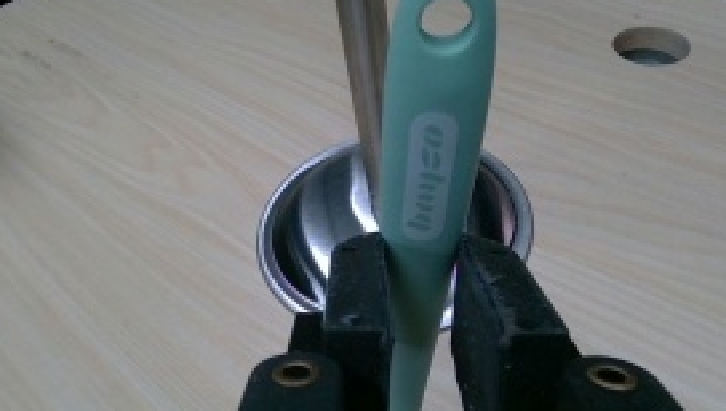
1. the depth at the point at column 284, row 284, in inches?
11.6 inches
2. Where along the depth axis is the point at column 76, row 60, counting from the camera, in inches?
19.0 inches
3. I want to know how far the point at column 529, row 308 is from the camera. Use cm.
7.8 centimeters
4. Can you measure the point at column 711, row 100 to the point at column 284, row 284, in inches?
10.7 inches
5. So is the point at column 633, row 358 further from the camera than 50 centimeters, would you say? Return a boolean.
false
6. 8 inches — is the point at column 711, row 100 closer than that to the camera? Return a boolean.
false
